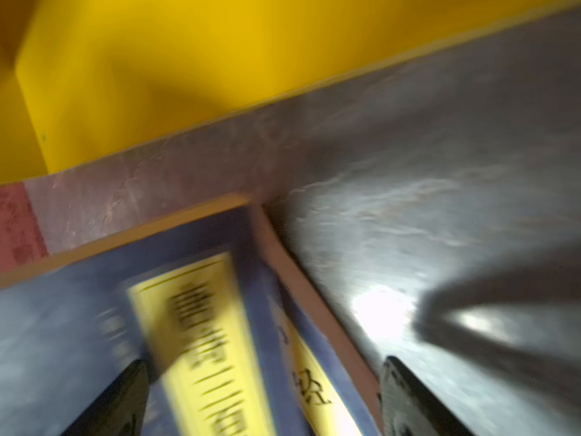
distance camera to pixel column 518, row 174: 78 mm
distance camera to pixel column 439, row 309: 98 mm
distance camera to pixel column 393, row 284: 105 mm
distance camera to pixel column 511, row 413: 94 mm
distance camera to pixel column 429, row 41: 79 mm
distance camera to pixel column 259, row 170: 128 mm
